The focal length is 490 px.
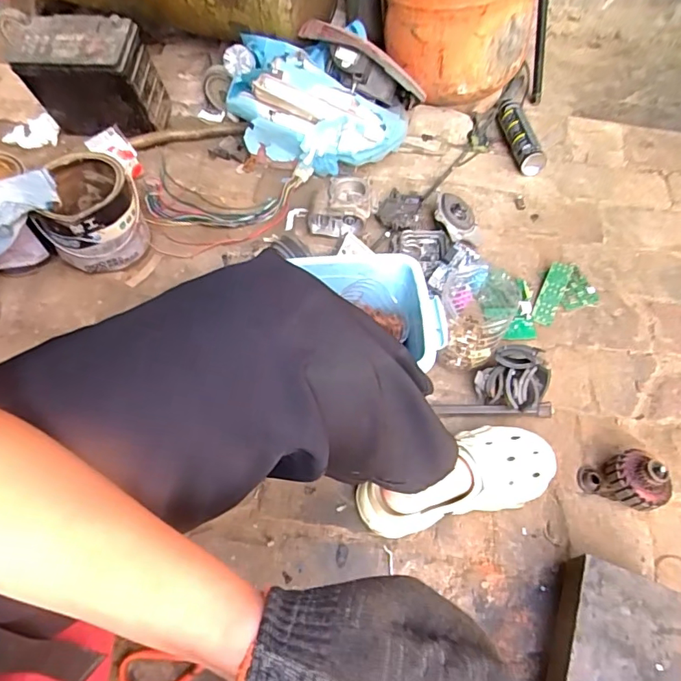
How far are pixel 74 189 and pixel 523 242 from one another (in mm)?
844

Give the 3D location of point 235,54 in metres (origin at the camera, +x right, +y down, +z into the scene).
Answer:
(-0.225, -0.615, 1.050)

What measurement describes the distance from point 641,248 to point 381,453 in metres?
0.712

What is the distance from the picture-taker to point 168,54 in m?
1.314

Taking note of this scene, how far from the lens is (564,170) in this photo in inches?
38.42

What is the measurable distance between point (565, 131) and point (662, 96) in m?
0.215

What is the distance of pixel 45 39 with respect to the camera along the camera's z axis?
984 mm

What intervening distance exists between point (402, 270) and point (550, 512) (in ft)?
1.283

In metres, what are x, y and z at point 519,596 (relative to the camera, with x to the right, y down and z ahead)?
(0.226, 0.322, 0.616)

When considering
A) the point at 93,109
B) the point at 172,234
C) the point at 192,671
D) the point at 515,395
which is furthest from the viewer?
the point at 93,109

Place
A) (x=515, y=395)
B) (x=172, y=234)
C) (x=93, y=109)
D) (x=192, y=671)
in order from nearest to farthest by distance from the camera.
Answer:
(x=192, y=671) → (x=515, y=395) → (x=172, y=234) → (x=93, y=109)

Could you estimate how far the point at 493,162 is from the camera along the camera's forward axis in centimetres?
101.7

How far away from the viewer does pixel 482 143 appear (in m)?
1.052

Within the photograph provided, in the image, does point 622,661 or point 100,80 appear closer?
point 622,661

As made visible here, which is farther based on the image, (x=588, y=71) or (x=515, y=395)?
(x=588, y=71)

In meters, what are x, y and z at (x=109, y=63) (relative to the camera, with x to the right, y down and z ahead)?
(-0.450, -0.540, 0.955)

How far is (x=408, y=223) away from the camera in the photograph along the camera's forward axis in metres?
0.906

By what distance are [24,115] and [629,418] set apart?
146.1cm

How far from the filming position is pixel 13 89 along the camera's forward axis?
1.273 m

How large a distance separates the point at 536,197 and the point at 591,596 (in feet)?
2.274

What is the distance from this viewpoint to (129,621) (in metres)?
0.243

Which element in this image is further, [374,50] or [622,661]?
[374,50]

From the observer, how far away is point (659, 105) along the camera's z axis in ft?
3.350
